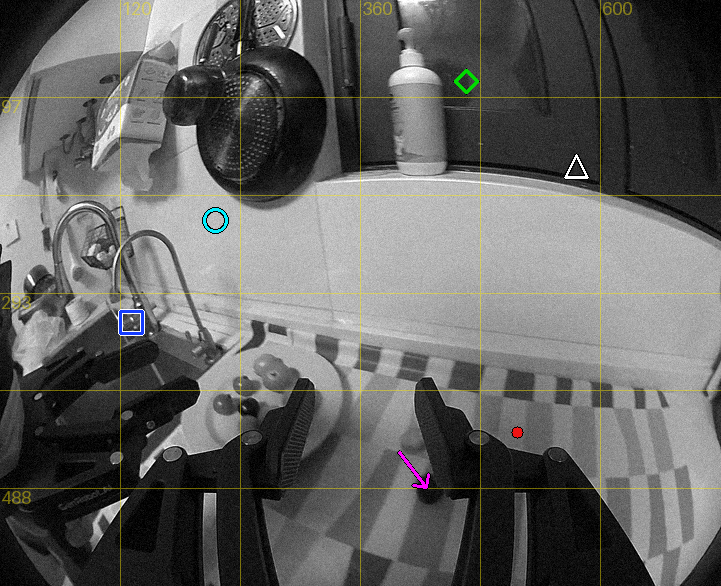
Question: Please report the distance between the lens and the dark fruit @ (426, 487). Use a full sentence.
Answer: Along the camera's viewing axis, the dark fruit @ (426, 487) is 218 millimeters out.

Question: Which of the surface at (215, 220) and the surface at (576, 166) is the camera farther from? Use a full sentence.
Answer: Of the surface at (215, 220) and the surface at (576, 166), the more remote from the camera is the surface at (215, 220).

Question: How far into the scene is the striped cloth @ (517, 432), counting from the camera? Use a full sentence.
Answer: Seen from the camera, the striped cloth @ (517, 432) lies at a depth of 259 millimeters.

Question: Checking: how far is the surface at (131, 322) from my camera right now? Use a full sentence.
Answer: The estimated depth of the surface at (131, 322) from the camera is 477 millimeters.

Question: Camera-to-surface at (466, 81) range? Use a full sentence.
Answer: The z-distance from the camera to the surface at (466, 81) is 247 millimeters.

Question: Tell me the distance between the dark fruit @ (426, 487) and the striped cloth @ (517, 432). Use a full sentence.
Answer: The vector from the dark fruit @ (426, 487) to the striped cloth @ (517, 432) has a length of 126 millimeters.

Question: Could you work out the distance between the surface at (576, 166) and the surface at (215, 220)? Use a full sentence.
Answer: Between the surface at (576, 166) and the surface at (215, 220), the distance is 547 millimeters.

